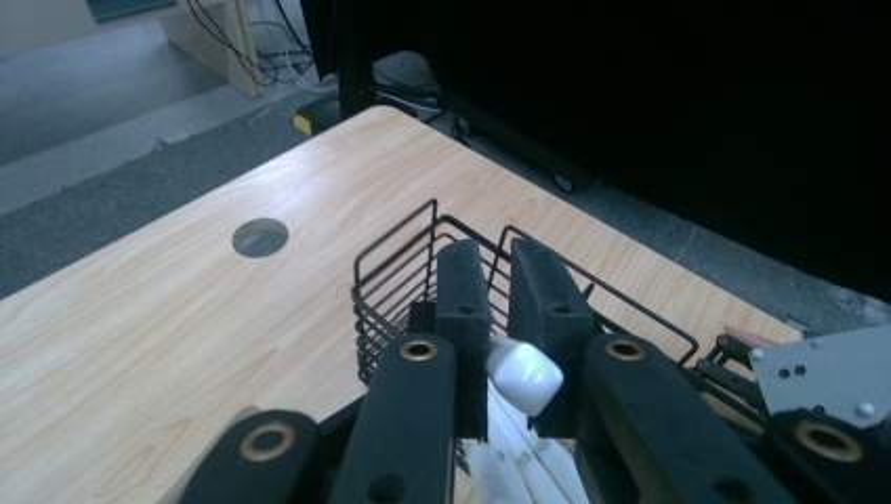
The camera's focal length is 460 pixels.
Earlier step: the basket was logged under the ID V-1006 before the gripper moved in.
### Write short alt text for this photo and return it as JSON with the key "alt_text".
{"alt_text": "Black robotic gripper holding a white item near a wire basket on a wooden table"}

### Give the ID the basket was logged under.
The basket was logged under the ID V-1006.

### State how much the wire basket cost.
Can't tell from the photo.

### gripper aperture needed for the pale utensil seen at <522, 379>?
0.5 inches

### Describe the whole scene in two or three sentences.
A black gripper holds a glossy white item above a light wood-grain tabletop, with a black wire basket just beyond it. The tabletop has a round hole in it, and a second gripper-like device with a grey plate is at the right edge. Behind the table are a grey floor, some loose cables and a large dark area.

